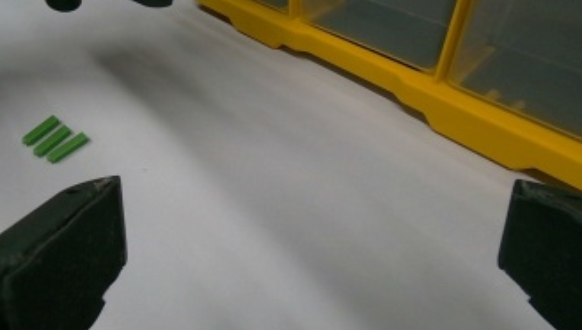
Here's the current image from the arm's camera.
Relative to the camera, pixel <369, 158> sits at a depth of 0.22 m.
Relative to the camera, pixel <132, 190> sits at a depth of 0.21 m.
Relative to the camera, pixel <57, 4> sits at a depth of 0.26 m.
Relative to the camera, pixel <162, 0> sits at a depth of 0.18 m.
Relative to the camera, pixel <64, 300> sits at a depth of 0.07 m.
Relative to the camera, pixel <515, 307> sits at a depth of 0.16 m.
